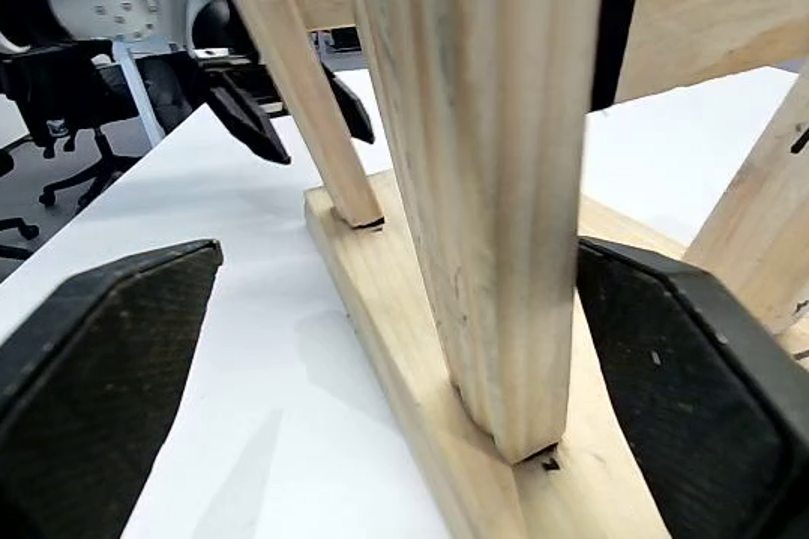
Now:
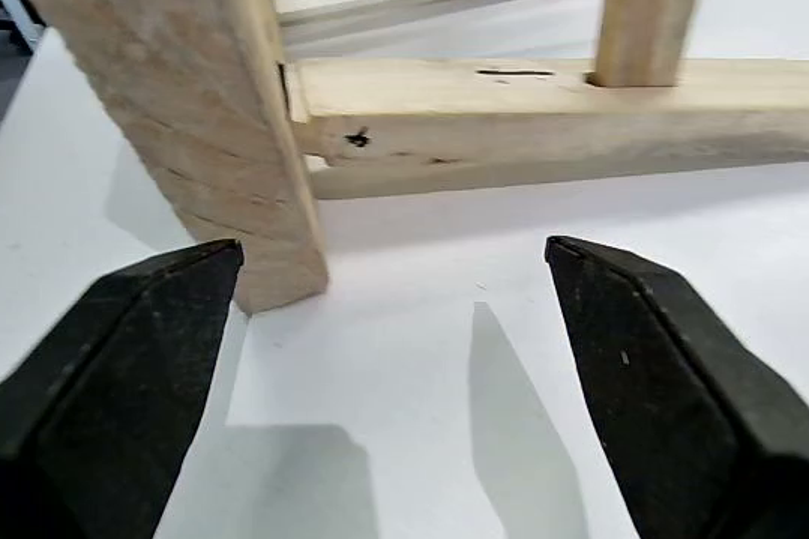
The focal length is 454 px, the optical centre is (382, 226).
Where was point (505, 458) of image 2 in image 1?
out of view
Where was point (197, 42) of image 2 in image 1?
moved
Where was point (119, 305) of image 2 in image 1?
on the gripper
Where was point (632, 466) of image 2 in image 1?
on the gripper
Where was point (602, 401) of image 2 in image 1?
on the gripper
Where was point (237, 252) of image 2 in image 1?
on the gripper
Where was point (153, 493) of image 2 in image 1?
on the gripper
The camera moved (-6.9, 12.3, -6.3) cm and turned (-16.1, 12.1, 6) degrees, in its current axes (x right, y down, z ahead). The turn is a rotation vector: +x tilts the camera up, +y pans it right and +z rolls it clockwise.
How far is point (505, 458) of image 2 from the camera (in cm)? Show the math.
In image 1: out of view, so can't triangulate
Estimated depth ≈ 10.2 cm
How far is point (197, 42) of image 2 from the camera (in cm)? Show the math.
In image 1: it moved, so can't triangulate
Estimated depth ≈ 7.5 cm
